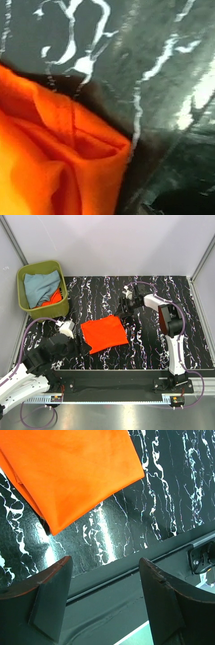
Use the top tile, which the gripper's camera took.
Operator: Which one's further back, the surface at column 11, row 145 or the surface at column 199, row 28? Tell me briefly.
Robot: Looks like the surface at column 11, row 145.
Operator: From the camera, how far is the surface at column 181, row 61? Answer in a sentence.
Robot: The camera is 13.2 cm from the surface at column 181, row 61.
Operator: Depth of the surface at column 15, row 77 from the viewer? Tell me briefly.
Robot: Around 18.1 cm.
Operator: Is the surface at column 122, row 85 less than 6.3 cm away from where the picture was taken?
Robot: no
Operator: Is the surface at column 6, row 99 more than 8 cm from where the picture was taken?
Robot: yes
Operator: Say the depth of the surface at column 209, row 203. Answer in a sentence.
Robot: I'd say 13.2 cm.
